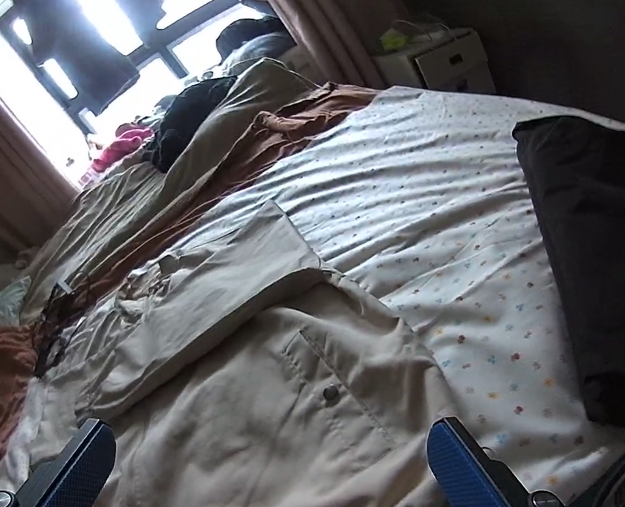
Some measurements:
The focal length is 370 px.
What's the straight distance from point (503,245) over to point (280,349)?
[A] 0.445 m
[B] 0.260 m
[B]
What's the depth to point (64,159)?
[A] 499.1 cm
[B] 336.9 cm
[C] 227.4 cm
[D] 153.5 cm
[D]
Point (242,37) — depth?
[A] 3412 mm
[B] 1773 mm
[B]
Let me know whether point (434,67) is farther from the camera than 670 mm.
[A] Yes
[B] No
[A]
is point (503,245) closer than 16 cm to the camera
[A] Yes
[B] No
[B]
